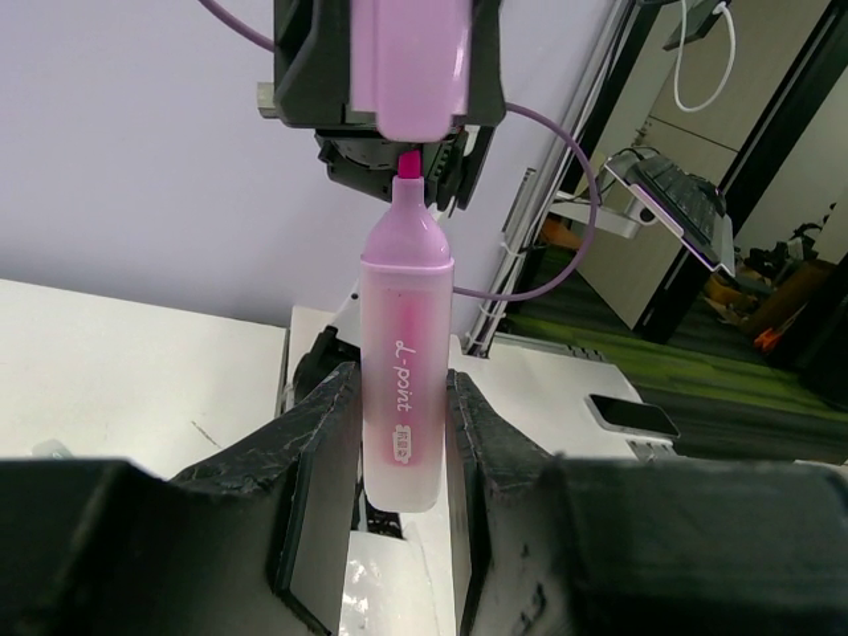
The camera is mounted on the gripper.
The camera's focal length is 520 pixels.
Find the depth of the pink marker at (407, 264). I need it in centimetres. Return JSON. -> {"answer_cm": 12.3}
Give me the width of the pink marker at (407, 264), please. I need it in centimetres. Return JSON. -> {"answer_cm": 2.2}
